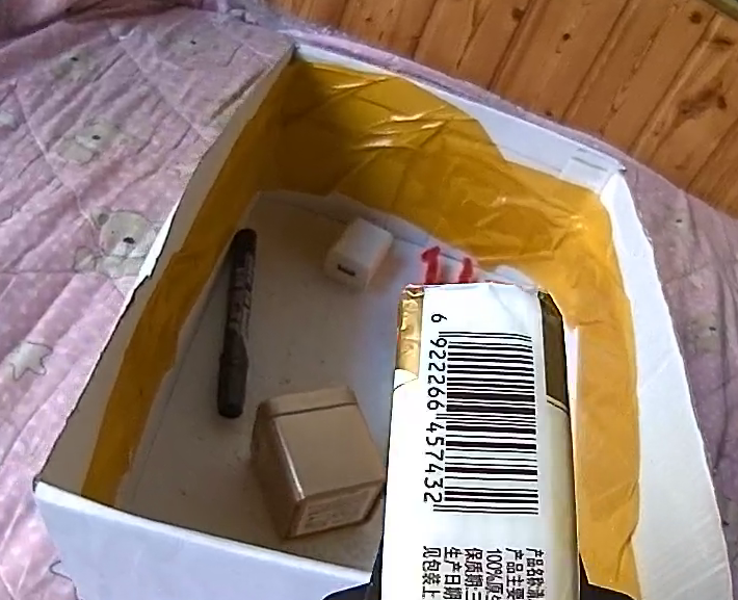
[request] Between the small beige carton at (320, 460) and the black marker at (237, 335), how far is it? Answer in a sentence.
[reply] A string stretched from the black marker at (237, 335) to the small beige carton at (320, 460) would measure 4.1 inches.
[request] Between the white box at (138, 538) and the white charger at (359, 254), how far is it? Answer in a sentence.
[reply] A string stretched from the white charger at (359, 254) to the white box at (138, 538) would measure 10.6 inches.
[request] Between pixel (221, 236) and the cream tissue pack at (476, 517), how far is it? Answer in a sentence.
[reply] A string stretched from the cream tissue pack at (476, 517) to pixel (221, 236) would measure 12.0 inches.
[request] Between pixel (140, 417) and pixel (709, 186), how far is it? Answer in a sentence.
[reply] A string stretched from pixel (709, 186) to pixel (140, 417) would measure 27.4 inches.
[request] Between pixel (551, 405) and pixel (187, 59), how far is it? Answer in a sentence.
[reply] A string stretched from pixel (187, 59) to pixel (551, 405) would measure 22.5 inches.
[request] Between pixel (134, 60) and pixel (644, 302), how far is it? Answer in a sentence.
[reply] A string stretched from pixel (644, 302) to pixel (134, 60) would measure 18.9 inches.
